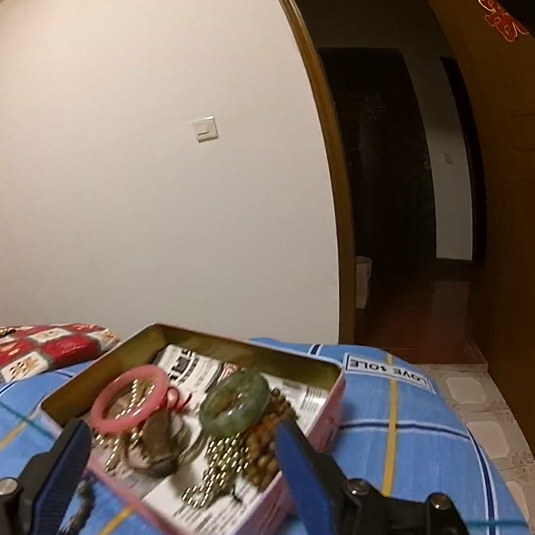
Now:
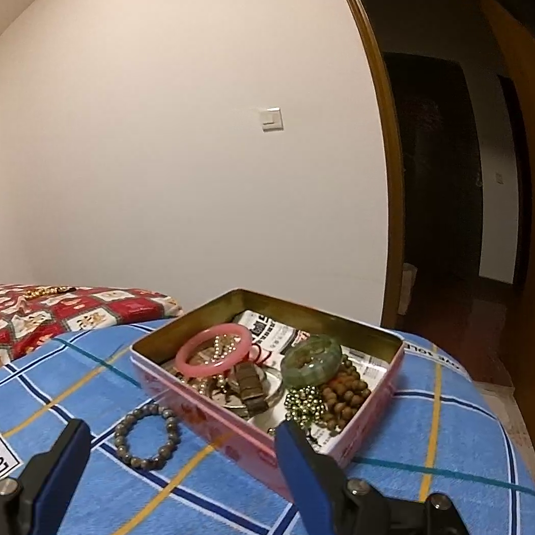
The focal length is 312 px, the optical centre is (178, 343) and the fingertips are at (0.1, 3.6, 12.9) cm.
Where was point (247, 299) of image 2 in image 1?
[167, 333]
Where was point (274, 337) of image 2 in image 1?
[198, 374]
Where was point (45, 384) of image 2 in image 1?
out of view
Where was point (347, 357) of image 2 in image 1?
[279, 390]
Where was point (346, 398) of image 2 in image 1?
[271, 450]
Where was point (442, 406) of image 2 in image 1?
[398, 436]
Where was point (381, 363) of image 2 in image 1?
[320, 394]
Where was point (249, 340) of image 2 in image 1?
[164, 385]
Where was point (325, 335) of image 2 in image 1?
[253, 367]
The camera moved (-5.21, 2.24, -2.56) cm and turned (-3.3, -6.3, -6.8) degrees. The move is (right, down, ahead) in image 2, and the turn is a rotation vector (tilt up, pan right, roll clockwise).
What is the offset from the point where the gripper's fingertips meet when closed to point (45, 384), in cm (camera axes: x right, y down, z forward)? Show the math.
Same point in image 1: out of view, so can't triangulate
Depth by eye ~ 31.8 cm
Right of the camera ~ -14.5 cm
Down from the camera ~ 4.5 cm
Offset = (right, down, depth) - fingertips = (-14.5, 4.5, 31.8) - (0.1, 3.6, 12.9) = (-14.6, 0.9, 18.9) cm
Between the fingers? no
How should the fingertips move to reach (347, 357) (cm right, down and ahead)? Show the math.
Same point in image 1: (279, 390)
Lens distortion: too large to triangulate
Depth by eye ~ 24.7 cm
Right of the camera ~ 15.0 cm
Down from the camera ~ 1.2 cm
Offset = (right, down, depth) - fingertips = (15.0, 1.2, 24.7) - (0.1, 3.6, 12.9) = (14.9, -2.4, 11.8) cm
Between the fingers? no
